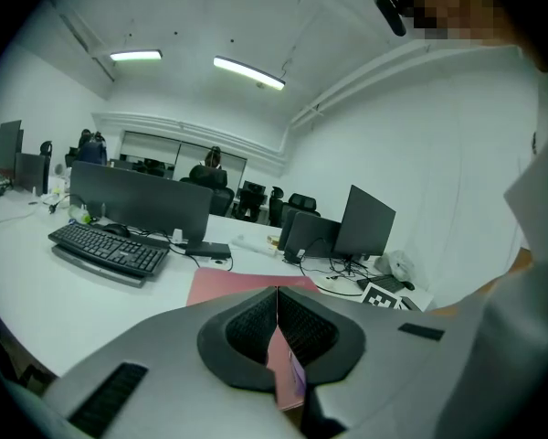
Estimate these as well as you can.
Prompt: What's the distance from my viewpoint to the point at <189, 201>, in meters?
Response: ~0.514 meters.

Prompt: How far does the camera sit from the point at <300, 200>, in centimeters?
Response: ~172.4 centimeters.

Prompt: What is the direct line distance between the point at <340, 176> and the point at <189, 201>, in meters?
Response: ~1.897 meters.

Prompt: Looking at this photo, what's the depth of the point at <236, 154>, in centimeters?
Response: ~328.0 centimeters.

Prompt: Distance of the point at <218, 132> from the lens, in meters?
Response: ~2.489 meters.

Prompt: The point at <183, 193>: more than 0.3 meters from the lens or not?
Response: Yes.

